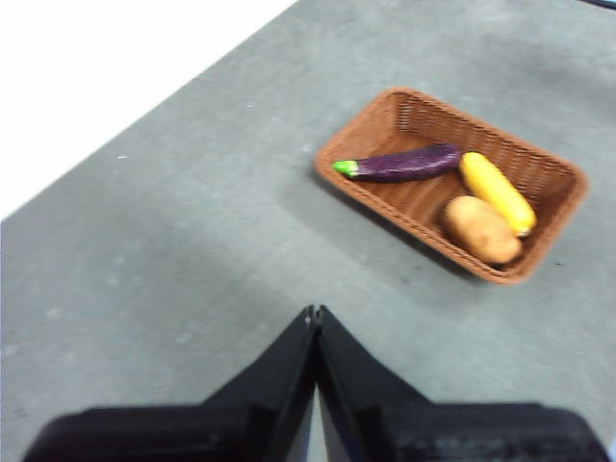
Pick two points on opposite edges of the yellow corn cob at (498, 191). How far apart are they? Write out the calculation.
Real span ≈ 3.9 cm
Endpoints: (488, 202), (509, 181)
Span in the image = √((509 - 488)² + (202 - 181)²) = 30 px
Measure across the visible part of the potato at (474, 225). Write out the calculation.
Real span ≈ 9.7 cm
Endpoints: (450, 201), (509, 260)
Span in the image = √((509 - 450)² + (260 - 201)²) = 83 px
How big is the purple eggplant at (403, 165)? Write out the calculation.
Real span ≈ 15.7 cm
Endpoints: (345, 176), (460, 156)
Span in the image = √((460 - 345)² + (176 - 156)²) = 117 px
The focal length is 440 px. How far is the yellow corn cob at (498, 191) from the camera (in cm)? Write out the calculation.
Depth = focal length · real span / span in the image = 440 · 3.9 / 30 = 57.2 cm
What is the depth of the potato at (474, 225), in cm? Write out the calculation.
Depth = focal length · real span / span in the image = 440 · 9.7 / 83 = 51.4 cm
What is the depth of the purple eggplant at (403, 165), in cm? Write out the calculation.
Depth = focal length · real span / span in the image = 440 · 15.7 / 117 = 59.0 cm
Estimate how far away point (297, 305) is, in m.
0.54
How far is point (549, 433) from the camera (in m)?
0.05
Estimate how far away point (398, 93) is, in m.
0.65
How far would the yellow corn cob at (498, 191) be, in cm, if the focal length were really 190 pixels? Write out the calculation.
Depth = focal length · real span / span in the image = 190 · 3.9 / 30 = 24.7 cm
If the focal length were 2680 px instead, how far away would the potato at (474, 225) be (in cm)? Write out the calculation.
Depth = focal length · real span / span in the image = 2680 · 9.7 / 83 = 313.2 cm
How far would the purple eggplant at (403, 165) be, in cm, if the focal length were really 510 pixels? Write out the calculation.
Depth = focal length · real span / span in the image = 510 · 15.7 / 117 = 68.4 cm
